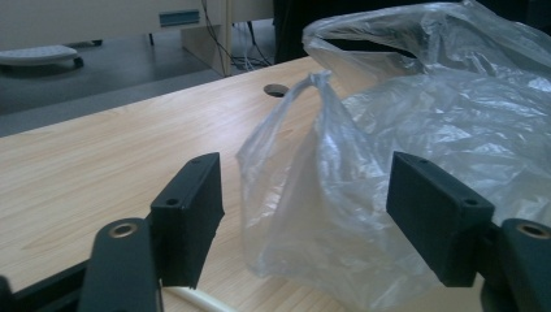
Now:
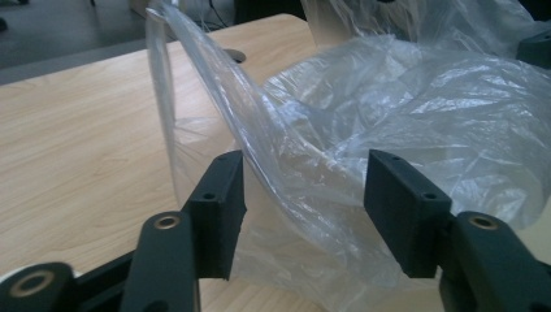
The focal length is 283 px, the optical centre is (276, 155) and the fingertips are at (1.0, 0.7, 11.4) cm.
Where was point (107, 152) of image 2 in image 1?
[174, 170]
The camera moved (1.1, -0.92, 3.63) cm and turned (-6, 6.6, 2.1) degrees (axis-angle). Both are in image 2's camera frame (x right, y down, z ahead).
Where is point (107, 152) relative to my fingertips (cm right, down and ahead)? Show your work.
Match in image 1: (174, 170)
Lens distortion: small
Corrected for the turn = (174, 170) rotated by (6, -6.6, -2.1) degrees = (136, 145)
Disparity in x = 136 - 107 = 29 px
Pixels from centre = 136 - 276 = -140 px
Depth = (focal length × move right - pixels from centre × move ahead) / disparity = (283 × 1.1 - (-140) × 3.63) / 29 = (311.3 - (-508.2)) / 29 = 819.5 / 29 = 28.3 cm
Right of the camera ≈ -17.1 cm
Down from the camera ≈ -0.3 cm
Offset = (right, down, depth) - fingertips = (-17.1, -0.3, 28.3) - (1.0, 0.7, 11.4) = (-18.1, -1.0, 16.9) cm
Between the fingers? no
